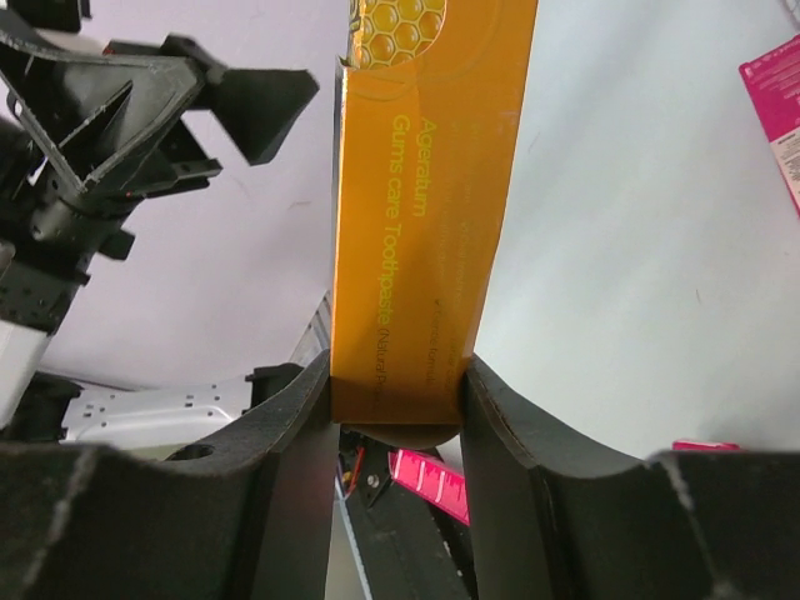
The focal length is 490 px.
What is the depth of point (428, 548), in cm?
45.7
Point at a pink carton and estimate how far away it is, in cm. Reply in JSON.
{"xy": [770, 75], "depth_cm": 30.0}
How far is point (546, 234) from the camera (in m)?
0.469
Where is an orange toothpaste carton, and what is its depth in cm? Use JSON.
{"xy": [431, 81], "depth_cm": 9.9}
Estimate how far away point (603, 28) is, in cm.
49.5
